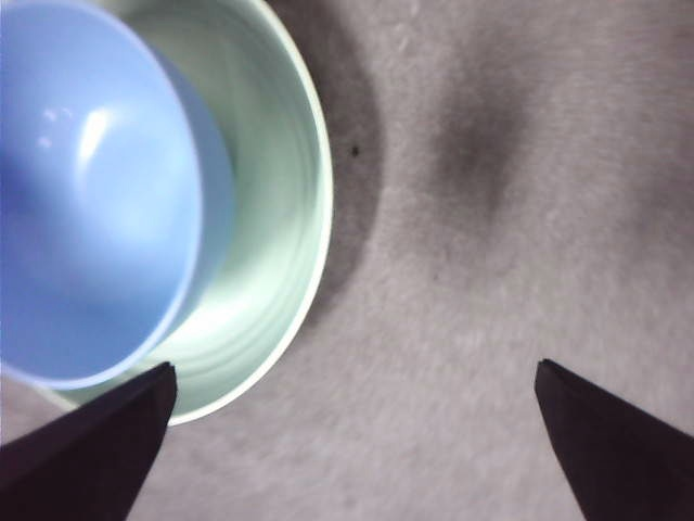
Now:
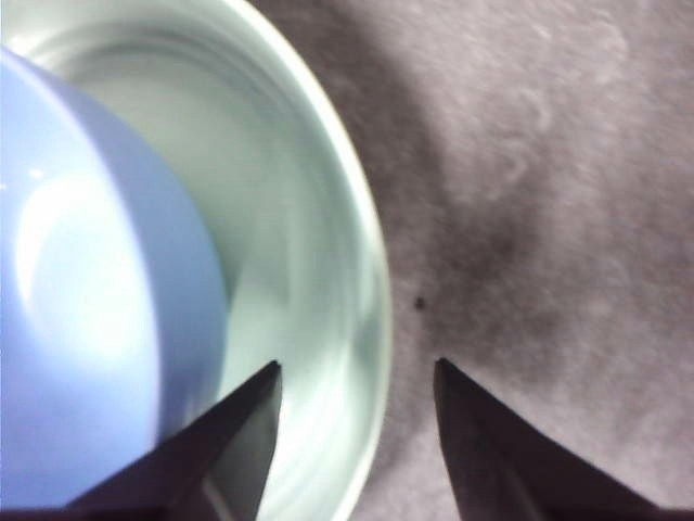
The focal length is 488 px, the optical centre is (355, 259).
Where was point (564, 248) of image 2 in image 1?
[438, 89]
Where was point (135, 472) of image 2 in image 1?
on the gripper
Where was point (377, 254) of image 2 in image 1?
[315, 98]
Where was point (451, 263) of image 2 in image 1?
[371, 116]
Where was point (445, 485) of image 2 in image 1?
[389, 270]
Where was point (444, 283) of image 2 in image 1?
[368, 131]
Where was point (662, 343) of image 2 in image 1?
[504, 136]
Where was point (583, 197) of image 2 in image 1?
[444, 53]
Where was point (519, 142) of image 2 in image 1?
[400, 26]
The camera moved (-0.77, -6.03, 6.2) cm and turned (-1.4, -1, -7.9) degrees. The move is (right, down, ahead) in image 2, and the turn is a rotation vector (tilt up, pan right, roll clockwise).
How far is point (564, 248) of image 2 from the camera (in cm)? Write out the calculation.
Match in image 1: (438, 89)
Lens distortion: small
Without the rotation = (438, 89) rotated by (1.4, 1, 7.9) degrees = (471, 89)
Disparity in y = 89 − 248 = -159 px
Pixels from centre = 89 − 259 = -170 px
Depth = (focal length × move down − pixels from centre × move ahead) / disparity = (488 × (-6.03) − (-170) × 6.2) / (-159) = (-2942.64 − (-1054)) / (-159) = -1888.64 / (-159) = 11.9 cm
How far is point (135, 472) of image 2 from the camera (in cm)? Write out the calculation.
Match in image 1: it moves with the camera, so can't triangulate
Depth ≈ 7.5 cm
